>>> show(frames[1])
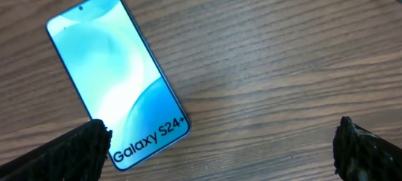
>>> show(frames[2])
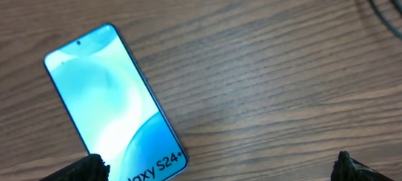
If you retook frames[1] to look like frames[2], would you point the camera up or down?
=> Up.
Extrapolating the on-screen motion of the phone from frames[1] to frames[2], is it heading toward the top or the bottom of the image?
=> The bottom.
